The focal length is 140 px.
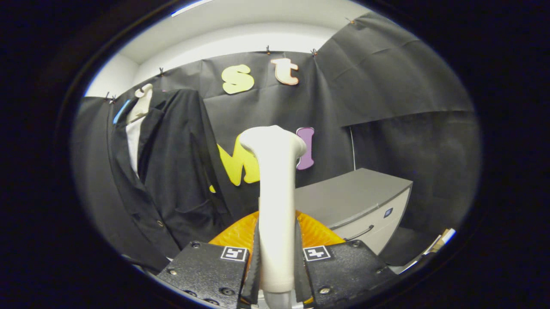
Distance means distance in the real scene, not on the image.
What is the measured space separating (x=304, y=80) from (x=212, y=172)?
0.89 m

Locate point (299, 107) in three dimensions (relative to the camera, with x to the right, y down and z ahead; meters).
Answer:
(0.130, -0.361, 0.828)

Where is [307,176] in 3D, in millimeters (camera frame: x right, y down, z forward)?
(199, 154, 933)

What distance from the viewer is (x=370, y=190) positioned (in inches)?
15.66

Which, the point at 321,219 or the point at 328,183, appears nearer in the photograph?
the point at 321,219

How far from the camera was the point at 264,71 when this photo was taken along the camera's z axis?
755 mm

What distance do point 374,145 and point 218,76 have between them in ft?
3.57

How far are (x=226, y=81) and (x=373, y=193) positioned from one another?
988 millimetres

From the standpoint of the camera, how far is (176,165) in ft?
0.88

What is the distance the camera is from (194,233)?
0.25 m

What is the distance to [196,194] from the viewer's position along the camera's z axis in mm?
278

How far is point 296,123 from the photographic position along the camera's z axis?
0.84 metres

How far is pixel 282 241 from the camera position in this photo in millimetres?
89

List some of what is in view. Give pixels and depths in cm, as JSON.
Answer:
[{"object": "upright garment steamer", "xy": [275, 192], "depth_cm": 12.2}, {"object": "grey cabinet", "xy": [356, 202], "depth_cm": 35.8}, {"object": "black coat", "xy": [171, 171], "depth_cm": 26.1}]

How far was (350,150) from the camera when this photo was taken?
34.98 inches

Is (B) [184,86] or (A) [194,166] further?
(B) [184,86]

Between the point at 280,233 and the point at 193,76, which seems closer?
the point at 280,233

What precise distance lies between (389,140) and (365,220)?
53.2cm
